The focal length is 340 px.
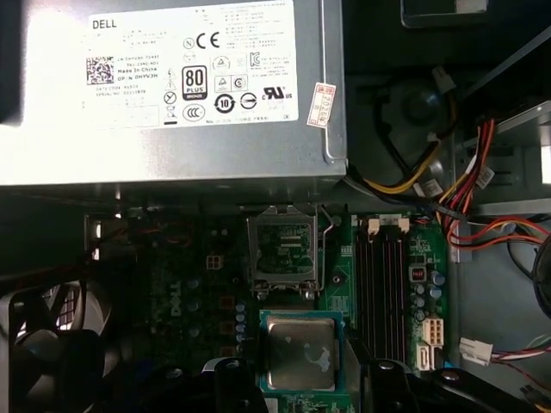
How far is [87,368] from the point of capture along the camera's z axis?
16.4 centimetres

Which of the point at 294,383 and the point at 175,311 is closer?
the point at 294,383

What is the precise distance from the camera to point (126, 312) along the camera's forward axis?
207mm

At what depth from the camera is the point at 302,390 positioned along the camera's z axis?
15.0cm

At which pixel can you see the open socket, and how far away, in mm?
(283, 249), 255 mm

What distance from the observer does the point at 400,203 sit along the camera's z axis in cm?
24.5

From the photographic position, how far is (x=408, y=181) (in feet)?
0.674

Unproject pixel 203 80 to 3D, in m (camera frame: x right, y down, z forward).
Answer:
(-0.025, -0.045, 0.117)

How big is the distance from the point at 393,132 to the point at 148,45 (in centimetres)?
19.9

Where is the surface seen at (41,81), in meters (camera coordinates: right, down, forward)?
(-0.084, -0.047, 0.121)

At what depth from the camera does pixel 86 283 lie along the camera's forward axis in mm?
177

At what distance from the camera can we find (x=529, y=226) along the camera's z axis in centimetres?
21.9

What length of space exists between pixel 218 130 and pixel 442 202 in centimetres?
16.5

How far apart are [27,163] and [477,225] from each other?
10.28 inches

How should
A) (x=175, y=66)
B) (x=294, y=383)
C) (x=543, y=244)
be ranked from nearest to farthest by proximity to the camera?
(x=175, y=66)
(x=294, y=383)
(x=543, y=244)

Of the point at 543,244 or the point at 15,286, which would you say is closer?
the point at 15,286

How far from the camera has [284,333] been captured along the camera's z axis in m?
0.151

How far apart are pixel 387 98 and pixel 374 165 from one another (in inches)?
2.10
